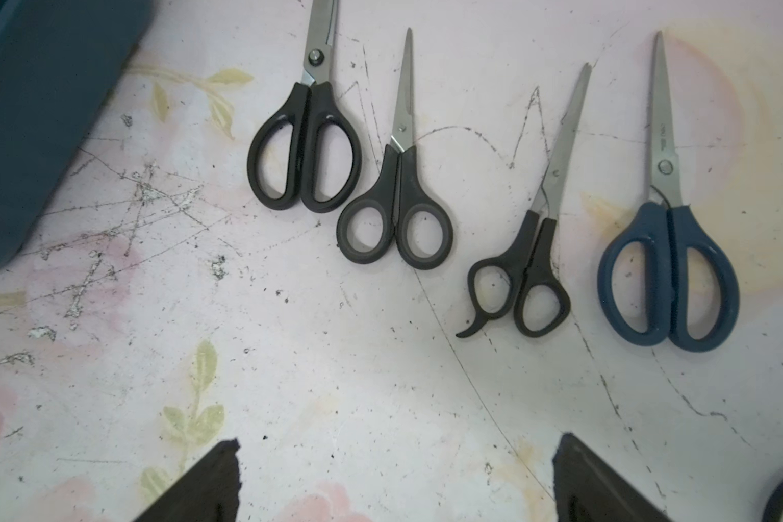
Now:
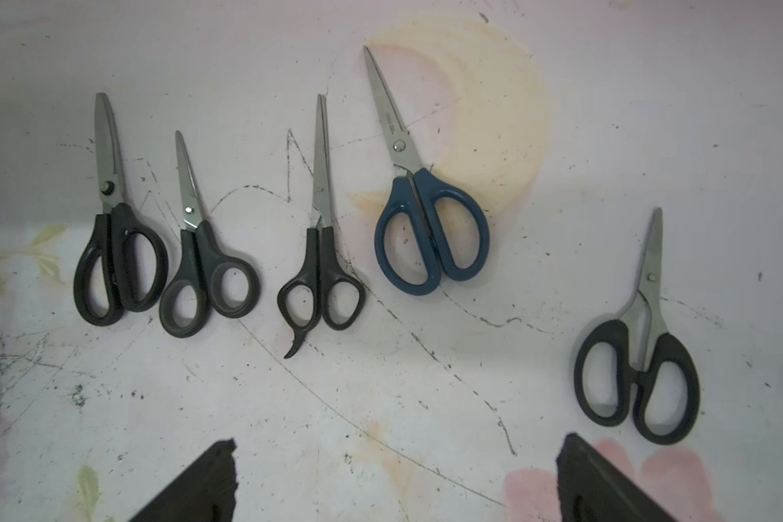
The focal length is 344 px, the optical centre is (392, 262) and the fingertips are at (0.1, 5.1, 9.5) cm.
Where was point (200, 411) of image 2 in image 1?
[344, 345]
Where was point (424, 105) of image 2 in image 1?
[703, 133]
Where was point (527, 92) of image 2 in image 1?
out of view
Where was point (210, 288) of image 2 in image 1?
[401, 224]
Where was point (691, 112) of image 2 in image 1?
out of view
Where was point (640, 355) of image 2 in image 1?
out of view
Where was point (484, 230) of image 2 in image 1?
[733, 308]
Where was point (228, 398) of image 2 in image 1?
[379, 346]
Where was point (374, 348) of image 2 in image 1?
[555, 371]
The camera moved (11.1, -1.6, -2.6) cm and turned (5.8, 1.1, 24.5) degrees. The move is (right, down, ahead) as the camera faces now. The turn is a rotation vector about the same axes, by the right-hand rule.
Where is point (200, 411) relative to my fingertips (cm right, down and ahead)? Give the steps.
Match in image 1: (344, 345)
Lens distortion: small
Without the rotation = (344, 345) rotated by (-5.8, -1.1, -24.5) degrees = (383, 397)
Shift in x = 383 - 200 = 183 px
Pixels from centre = 383 - 392 = -9 px
Depth = (focal length * move right - pixels from centre * move ahead) / shift = (344 * 11.1 - (-9) * (-2.6)) / 183 = (3818.4 - 23.4) / 183 = 3795 / 183 = 20.7 cm
Right of the camera ~ -11.5 cm
Down from the camera ~ 8.4 cm
From the fingertips = (right, down, depth) - fingertips = (-11.5, 8.4, 20.7) - (0.1, 5.1, 9.5) = (-11.6, 3.3, 11.2) cm
Between the fingers? no
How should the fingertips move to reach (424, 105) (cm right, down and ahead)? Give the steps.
Match in image 1: (703, 133)
Lens distortion: small
Without the rotation = (703, 133) rotated by (-5.8, -1.1, -24.5) degrees = (608, 65)
Shift in x = 608 - 424 = 184 px
Pixels from centre = 608 - 392 = 216 px
Depth = (focal length * move right - pixels from centre * move ahead) / shift = (344 * 11.1 - 216 * (-2.6)) / 184 = (3818.4 - (-561.6)) / 184 = 4380 / 184 = 23.8 cm
Right of the camera ~ 2.2 cm
Down from the camera ~ -10.1 cm
From the fingertips = (right, down, depth) - fingertips = (2.2, -10.1, 23.8) - (0.1, 5.1, 9.5) = (2.1, -15.2, 14.3) cm
Between the fingers? no
